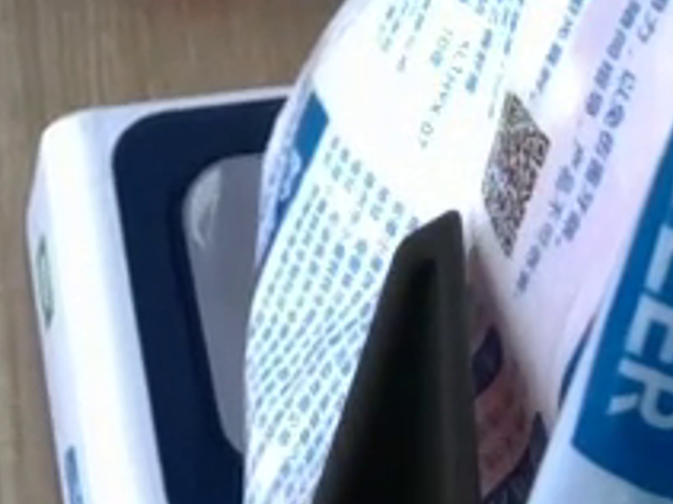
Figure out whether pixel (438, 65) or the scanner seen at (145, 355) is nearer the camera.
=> pixel (438, 65)
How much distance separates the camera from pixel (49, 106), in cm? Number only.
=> 28
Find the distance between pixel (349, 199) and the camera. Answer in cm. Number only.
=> 14
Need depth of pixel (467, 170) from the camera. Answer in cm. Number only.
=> 11
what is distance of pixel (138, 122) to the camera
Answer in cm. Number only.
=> 21
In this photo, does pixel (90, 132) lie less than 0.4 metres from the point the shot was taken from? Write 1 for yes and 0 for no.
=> 1
